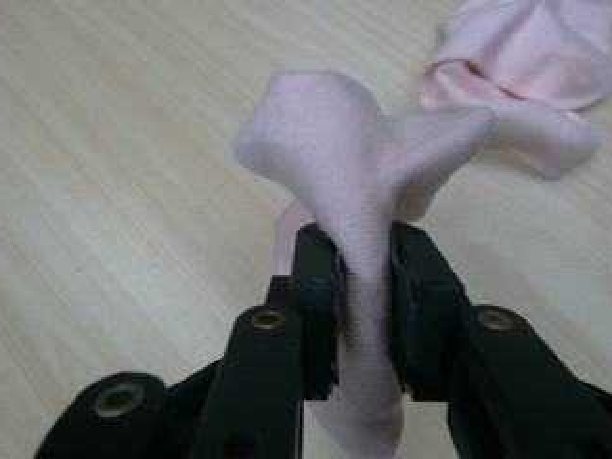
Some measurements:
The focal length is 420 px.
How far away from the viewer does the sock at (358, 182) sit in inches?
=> About 3.5 inches.
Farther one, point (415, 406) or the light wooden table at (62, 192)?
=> The more distant is the light wooden table at (62, 192).
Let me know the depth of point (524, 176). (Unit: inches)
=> Roughly 7.7 inches from the viewpoint.
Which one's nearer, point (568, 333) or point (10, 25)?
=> Should be point (568, 333).
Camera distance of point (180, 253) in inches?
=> Somewhere near 8.4 inches.
